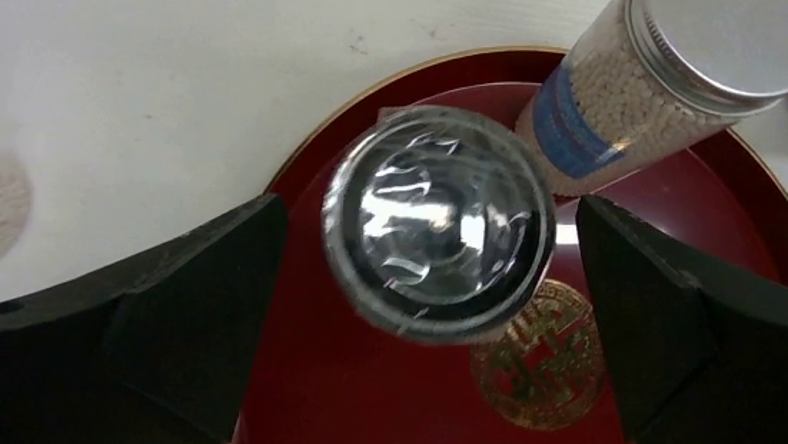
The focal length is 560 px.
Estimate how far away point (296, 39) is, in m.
0.30
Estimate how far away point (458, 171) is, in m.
0.15
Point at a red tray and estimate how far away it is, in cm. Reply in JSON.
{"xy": [348, 403], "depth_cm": 25.3}
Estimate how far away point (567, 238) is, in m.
0.29
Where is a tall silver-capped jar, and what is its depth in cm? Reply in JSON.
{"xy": [439, 218], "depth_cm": 14.7}
